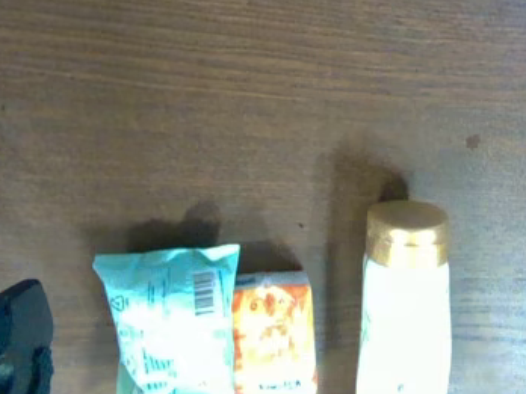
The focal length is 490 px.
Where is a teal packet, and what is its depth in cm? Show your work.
Pixel: (168, 287)
Edge pixels: (115, 323), (232, 323)
Span in pixels = 232 − 115 = 117 px
Real span ≈ 6.4 cm
Distance from the camera = focal length × real span / span in pixels = 490 × 6.4 / 117 = 26.8 cm
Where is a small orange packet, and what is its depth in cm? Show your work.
Pixel: (275, 376)
Edge pixels: (235, 338), (314, 334)
Span in pixels = √((314 − 235)² + (338 − 334)²) = 79 px
Real span ≈ 4.7 cm
Distance from the camera = focal length × real span / span in pixels = 490 × 4.7 / 79 = 29.2 cm
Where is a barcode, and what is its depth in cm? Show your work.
Pixel: (201, 275)
Edge pixels: (204, 272), (204, 314)
Span in pixels = 314 − 272 = 42 px
Real span ≈ 2.3 cm
Distance from the camera = focal length × real span / span in pixels = 490 × 2.3 / 42 = 26.8 cm
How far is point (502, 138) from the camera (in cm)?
32.2
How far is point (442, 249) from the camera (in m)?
0.252
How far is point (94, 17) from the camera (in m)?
0.275
